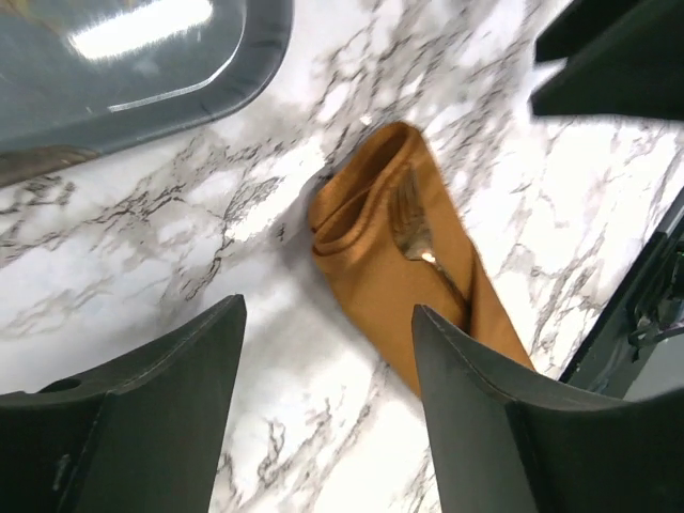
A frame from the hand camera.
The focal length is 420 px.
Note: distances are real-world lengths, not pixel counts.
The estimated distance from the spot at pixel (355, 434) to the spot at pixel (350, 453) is 1 cm.
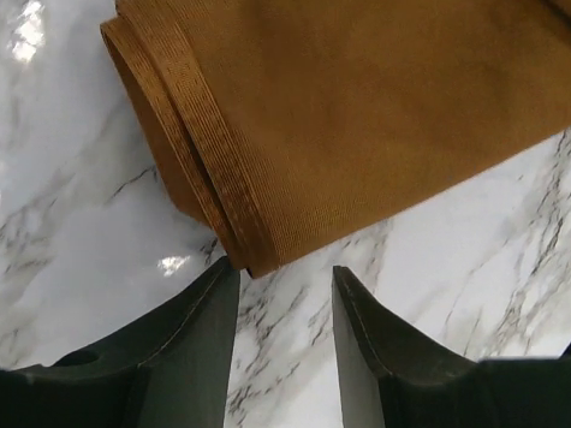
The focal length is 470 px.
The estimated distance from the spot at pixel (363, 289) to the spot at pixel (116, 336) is 6 cm.
